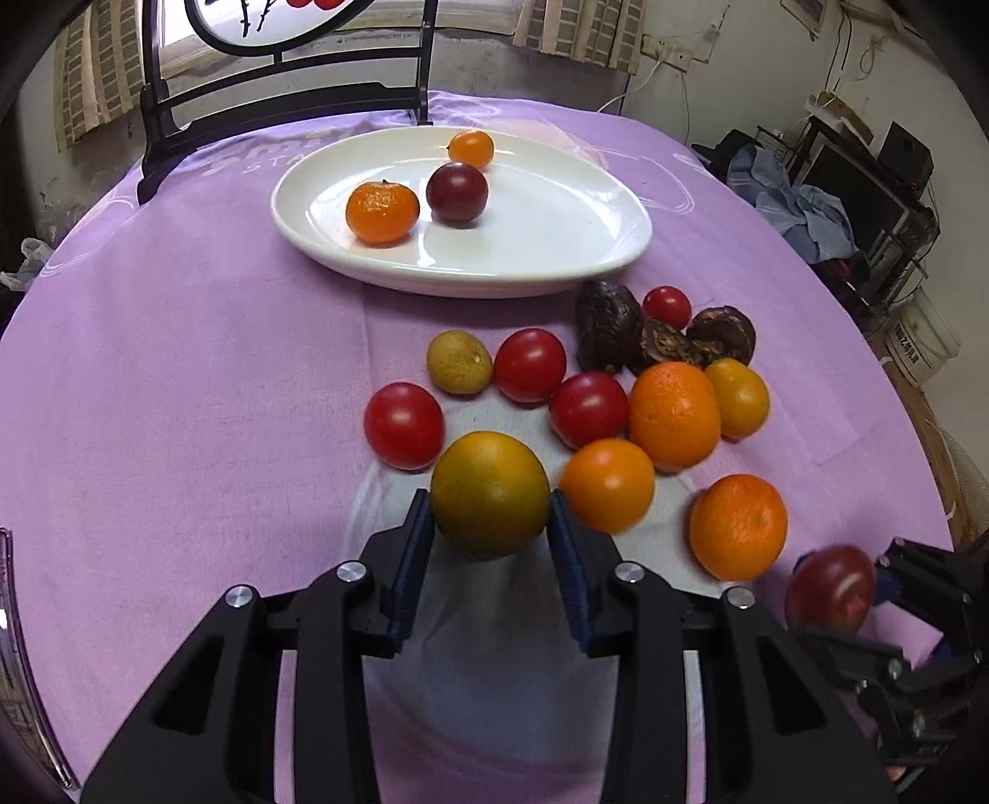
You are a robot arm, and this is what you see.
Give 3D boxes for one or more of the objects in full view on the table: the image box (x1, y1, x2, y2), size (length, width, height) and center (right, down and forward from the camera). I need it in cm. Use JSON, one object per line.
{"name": "red cherry tomato", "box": [493, 328, 566, 404], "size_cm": [2.6, 2.6, 2.5], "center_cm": [1.3, -1.2, 15.7]}

